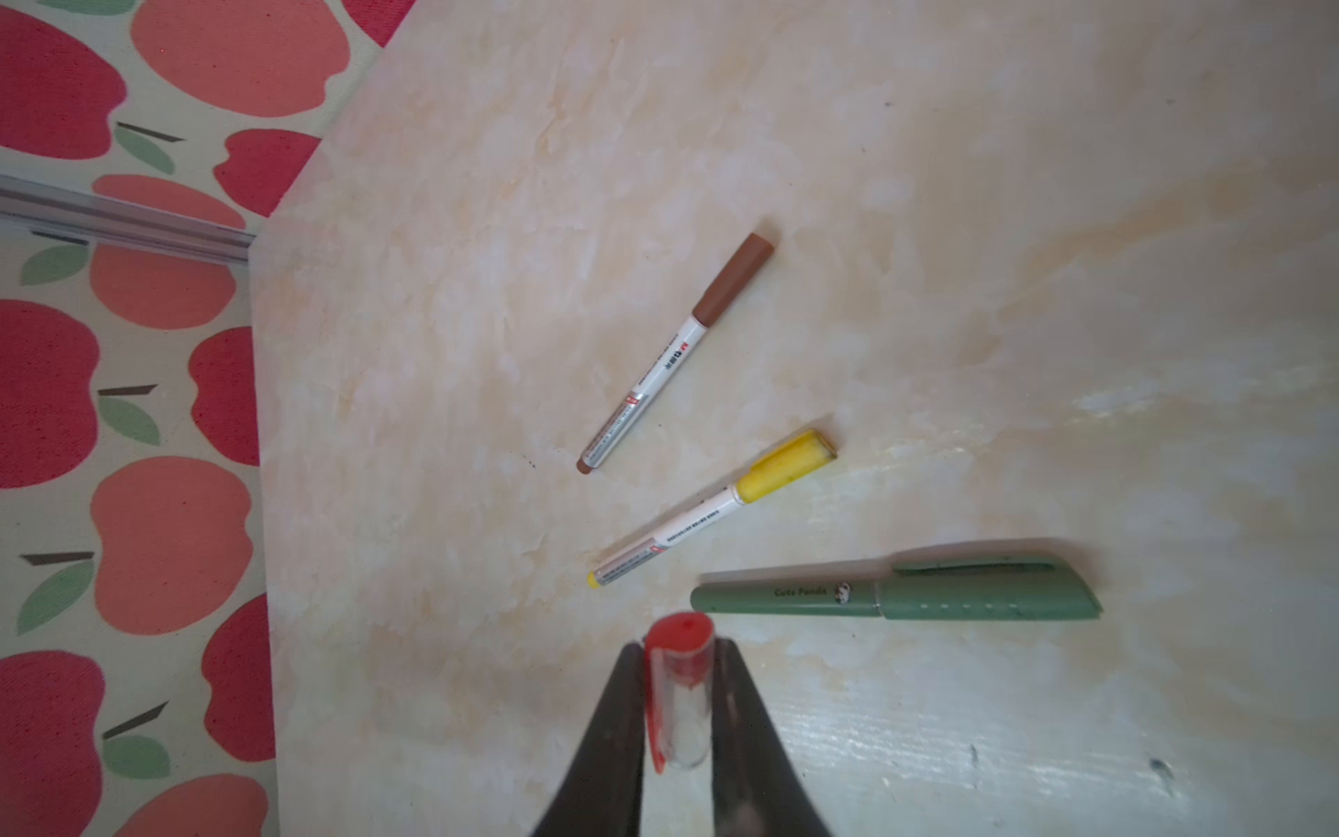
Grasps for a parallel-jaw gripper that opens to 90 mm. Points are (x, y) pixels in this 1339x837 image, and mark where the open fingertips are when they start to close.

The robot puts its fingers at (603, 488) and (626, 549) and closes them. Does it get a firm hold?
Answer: No

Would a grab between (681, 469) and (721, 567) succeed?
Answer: Yes

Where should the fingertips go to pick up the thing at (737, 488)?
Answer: [[681, 486], [711, 556]]

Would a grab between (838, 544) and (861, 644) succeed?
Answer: Yes

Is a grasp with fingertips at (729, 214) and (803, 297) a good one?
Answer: No

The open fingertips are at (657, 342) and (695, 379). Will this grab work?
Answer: Yes

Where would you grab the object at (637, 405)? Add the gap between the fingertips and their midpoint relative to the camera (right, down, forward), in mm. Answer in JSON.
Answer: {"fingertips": [[650, 347], [685, 397]], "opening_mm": 31, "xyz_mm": [-4, -12, 224]}

